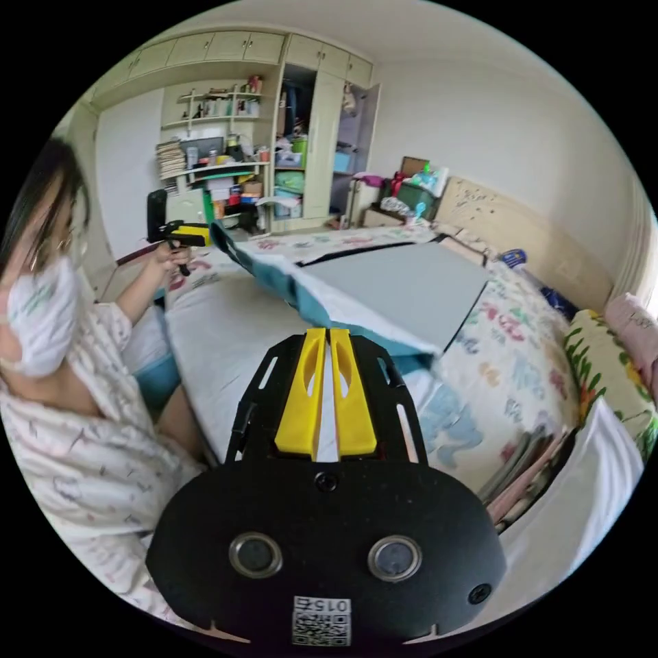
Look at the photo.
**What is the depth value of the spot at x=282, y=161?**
6.9 ft.

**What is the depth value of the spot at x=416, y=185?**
6.0 ft.

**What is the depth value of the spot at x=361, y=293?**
2.0 ft.

